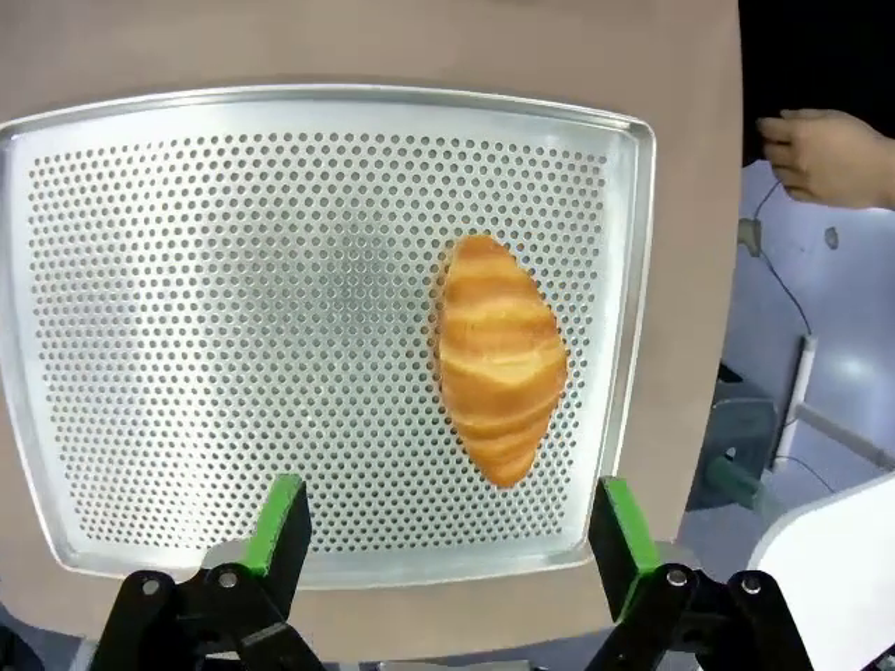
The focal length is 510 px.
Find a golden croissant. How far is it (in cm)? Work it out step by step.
Position in the image: (501, 350)
Edge pixels: (439, 360), (565, 360)
Size in pixels = 565 - 439 = 126 px
Real size: about 6.5 cm
Distance from the camera = focal length * real size / size in pixels = 510 * 6.5 / 126 = 26.3 cm
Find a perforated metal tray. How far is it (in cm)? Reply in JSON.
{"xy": [225, 255], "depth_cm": 25.1}
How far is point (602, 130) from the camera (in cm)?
27.1
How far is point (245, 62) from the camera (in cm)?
22.7
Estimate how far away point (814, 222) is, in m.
1.376
